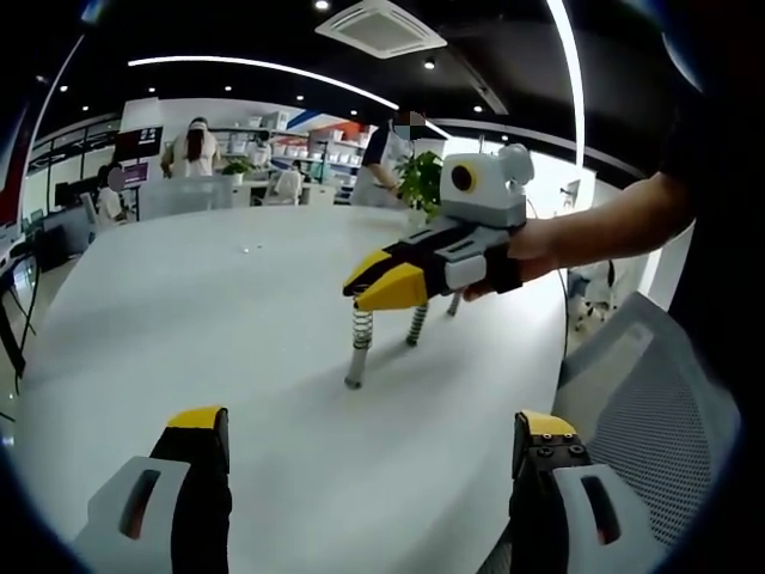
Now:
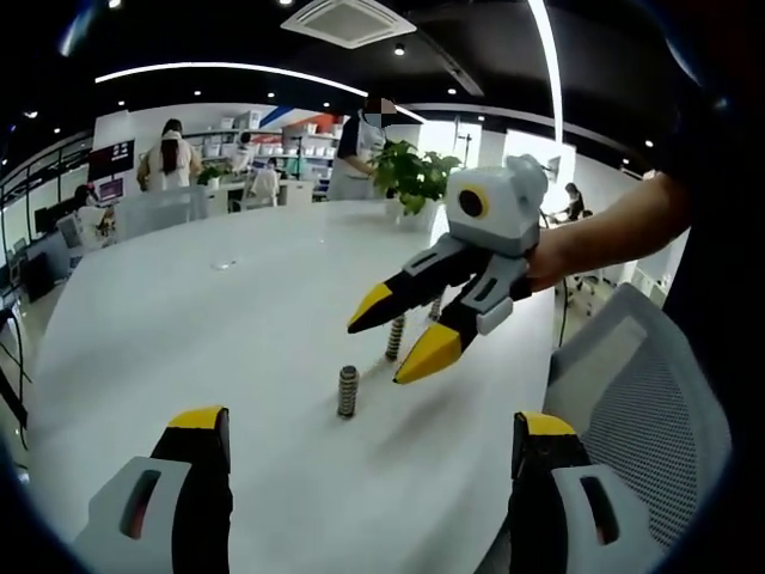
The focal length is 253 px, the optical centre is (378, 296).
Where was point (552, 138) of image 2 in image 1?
[573, 161]
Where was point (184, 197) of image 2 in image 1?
[206, 186]
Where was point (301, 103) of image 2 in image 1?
[329, 109]
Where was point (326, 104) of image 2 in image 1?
[354, 112]
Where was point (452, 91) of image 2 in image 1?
[478, 109]
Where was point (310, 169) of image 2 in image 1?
[333, 175]
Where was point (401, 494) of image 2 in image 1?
[405, 476]
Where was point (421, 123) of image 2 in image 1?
[446, 139]
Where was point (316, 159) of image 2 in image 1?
[339, 166]
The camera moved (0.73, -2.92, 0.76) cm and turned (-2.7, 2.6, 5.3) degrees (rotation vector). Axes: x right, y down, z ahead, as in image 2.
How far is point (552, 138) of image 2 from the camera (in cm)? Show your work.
In image 1: (573, 161)
Lens distortion: too large to triangulate
Depth by eye ≈ 340.2 cm
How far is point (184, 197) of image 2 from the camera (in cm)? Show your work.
In image 1: (206, 186)
Lens distortion: too large to triangulate
Depth by eye ≈ 77.5 cm
